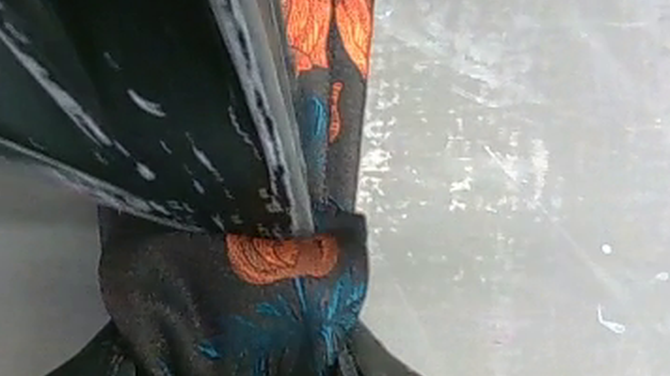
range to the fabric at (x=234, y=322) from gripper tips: 37 mm
